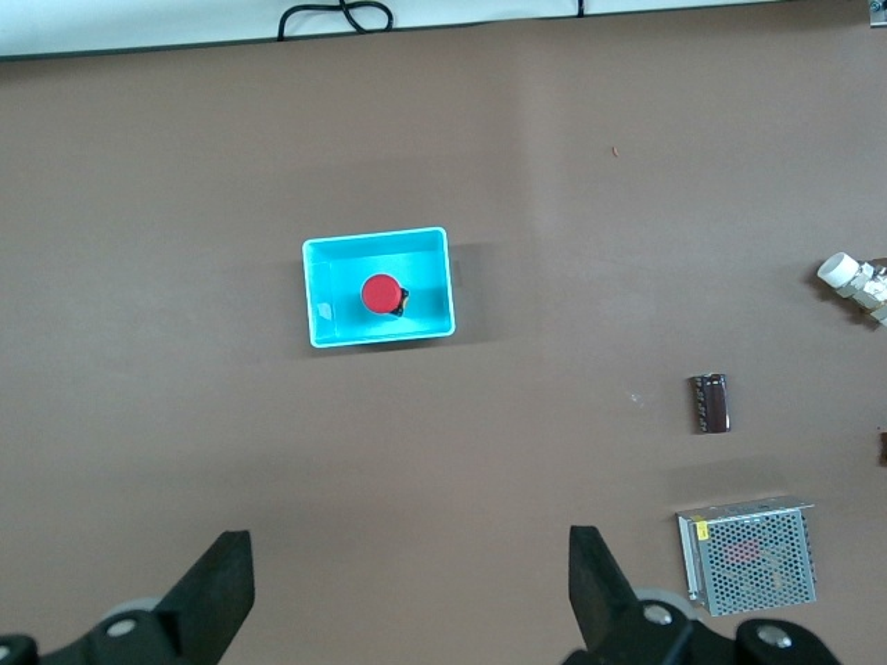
The red cap at 380,294 has a depth from the camera of 20.6 inches.
In reality, the red cap at 380,294 is 1.5 inches wide.
